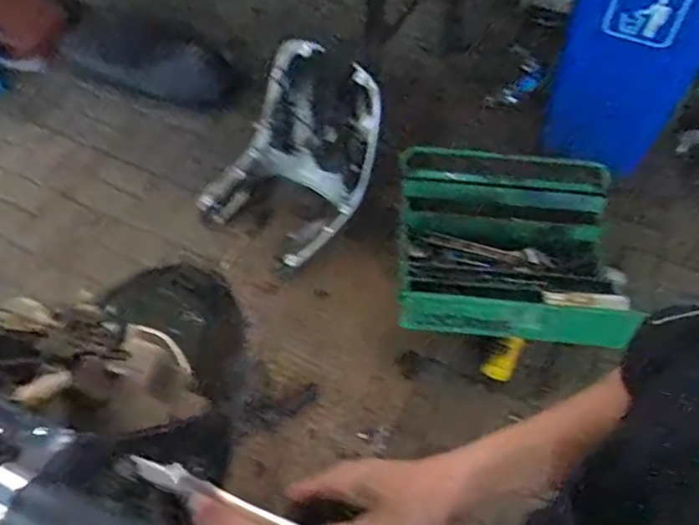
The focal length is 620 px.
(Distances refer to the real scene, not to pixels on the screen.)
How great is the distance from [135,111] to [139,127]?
5.4 centimetres

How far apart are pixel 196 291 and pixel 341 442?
1.762 ft

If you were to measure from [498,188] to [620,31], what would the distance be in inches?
21.99

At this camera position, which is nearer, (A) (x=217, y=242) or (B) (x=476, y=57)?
(A) (x=217, y=242)

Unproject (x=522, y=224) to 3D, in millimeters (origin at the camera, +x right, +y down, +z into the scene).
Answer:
(473, -104, 1687)

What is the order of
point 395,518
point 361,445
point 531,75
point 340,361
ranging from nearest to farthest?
point 395,518 → point 361,445 → point 340,361 → point 531,75

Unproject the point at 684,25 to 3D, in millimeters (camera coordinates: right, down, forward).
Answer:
(894, -633, 1644)

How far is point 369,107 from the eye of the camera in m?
1.625

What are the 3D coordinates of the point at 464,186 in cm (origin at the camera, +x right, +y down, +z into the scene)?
(31.4, -20.9, 168.3)

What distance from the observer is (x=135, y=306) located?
3.445 feet

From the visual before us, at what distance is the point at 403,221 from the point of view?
67.07 inches

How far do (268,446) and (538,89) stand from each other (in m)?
1.537

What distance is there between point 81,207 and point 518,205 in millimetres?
1239

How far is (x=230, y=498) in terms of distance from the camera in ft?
1.306

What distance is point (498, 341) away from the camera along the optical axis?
1500 mm

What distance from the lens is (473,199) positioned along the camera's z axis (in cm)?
168.6

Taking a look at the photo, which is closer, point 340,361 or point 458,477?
point 458,477

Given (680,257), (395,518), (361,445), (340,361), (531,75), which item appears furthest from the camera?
(531,75)

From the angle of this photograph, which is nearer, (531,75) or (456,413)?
(456,413)

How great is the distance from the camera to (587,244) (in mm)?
1701

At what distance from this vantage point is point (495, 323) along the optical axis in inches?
56.39

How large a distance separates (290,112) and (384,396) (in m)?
0.854

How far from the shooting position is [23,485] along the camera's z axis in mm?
322
